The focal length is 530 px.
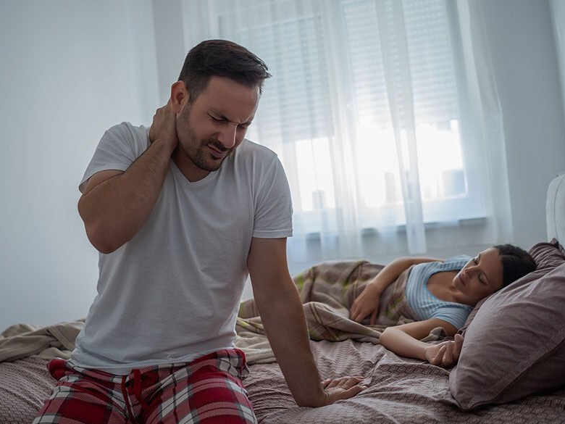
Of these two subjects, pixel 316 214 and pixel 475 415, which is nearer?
pixel 475 415

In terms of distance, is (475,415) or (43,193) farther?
(43,193)

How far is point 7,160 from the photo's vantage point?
2.46 metres

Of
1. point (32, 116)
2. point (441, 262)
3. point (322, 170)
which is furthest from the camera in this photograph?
point (322, 170)

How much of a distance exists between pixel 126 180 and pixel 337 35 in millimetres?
2395

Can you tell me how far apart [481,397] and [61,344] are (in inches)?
50.8

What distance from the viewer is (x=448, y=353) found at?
136cm

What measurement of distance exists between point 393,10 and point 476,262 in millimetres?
1806

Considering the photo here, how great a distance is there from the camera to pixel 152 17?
143 inches

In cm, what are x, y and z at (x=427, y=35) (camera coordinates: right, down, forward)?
(85, -103, 307)

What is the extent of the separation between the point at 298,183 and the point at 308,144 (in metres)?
0.25

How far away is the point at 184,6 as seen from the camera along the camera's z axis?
349 centimetres

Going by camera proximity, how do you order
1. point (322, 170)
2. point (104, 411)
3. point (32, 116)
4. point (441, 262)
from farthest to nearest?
1. point (322, 170)
2. point (32, 116)
3. point (441, 262)
4. point (104, 411)

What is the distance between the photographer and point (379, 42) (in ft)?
10.3

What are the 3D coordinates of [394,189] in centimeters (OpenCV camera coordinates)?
(66, -13, 311)

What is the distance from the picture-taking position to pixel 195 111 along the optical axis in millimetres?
1176

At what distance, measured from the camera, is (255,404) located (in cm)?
126

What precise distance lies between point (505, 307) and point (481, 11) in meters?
2.29

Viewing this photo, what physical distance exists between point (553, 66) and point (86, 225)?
2772 mm

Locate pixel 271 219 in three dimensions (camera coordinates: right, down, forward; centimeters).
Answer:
(-2, 2, 122)

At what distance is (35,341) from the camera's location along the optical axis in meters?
1.66

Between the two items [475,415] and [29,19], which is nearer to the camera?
[475,415]

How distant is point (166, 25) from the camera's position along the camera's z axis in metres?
3.61
